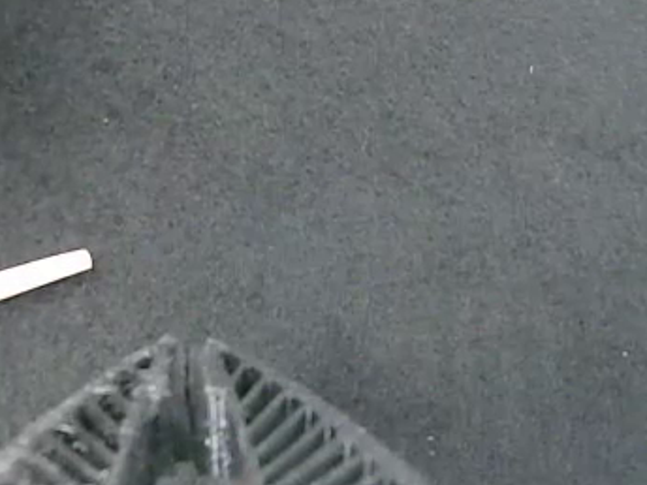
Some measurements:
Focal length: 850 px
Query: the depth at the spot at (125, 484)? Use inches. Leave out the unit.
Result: 4
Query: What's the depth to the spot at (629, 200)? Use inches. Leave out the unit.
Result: 9
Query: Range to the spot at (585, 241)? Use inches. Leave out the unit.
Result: 9
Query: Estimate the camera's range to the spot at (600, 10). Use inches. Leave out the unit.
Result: 10
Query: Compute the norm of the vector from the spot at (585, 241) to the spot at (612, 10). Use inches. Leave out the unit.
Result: 3
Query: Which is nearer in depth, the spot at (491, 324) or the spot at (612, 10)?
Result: spot at (491, 324)
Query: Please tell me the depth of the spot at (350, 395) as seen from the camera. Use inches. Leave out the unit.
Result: 7
